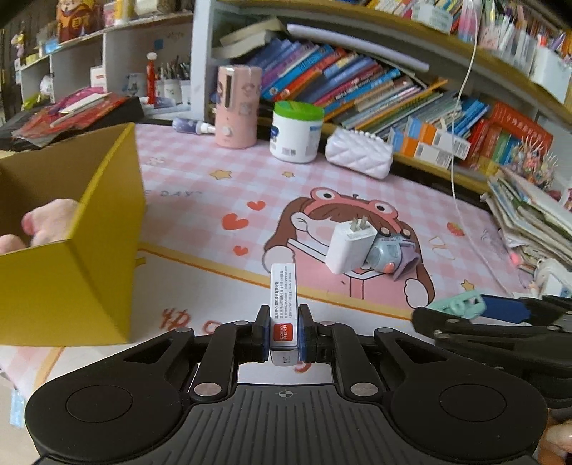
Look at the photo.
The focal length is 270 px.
Hey, which is nearer the camera, the white quilted purse or the white plug charger?
a. the white quilted purse
b. the white plug charger
b
How long is the white plug charger?
a. 0.03 metres
b. 0.07 metres
b
Tell which is farther away: the red label or the pink checked desk mat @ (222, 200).
a. the red label
b. the pink checked desk mat
b
At what distance from the camera does the yellow cardboard box appear?
a. 0.13 metres
b. 0.20 metres
a
Which one is less deep in the scene, the small blue-and-purple toy or the green lid?
a. the green lid
b. the small blue-and-purple toy
b
